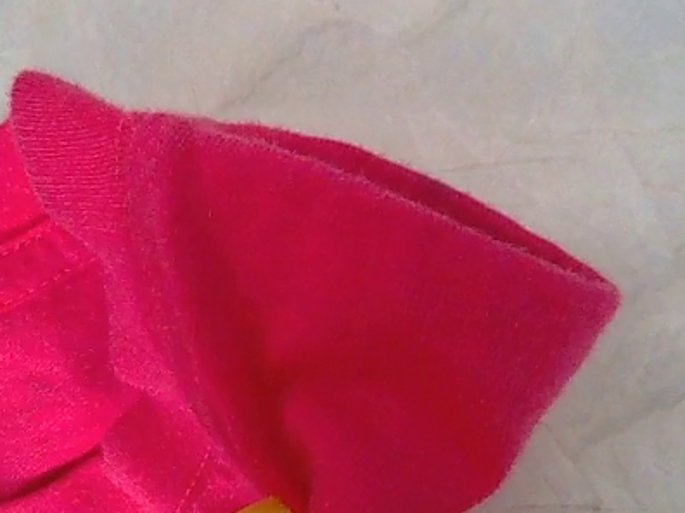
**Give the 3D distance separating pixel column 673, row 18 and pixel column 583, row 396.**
5 inches

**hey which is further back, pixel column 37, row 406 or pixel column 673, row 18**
pixel column 673, row 18

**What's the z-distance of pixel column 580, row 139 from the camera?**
9 inches

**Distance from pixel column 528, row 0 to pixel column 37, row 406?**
7 inches

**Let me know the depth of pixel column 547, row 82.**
9 inches

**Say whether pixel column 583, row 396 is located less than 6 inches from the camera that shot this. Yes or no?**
no

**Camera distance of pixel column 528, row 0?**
9 inches

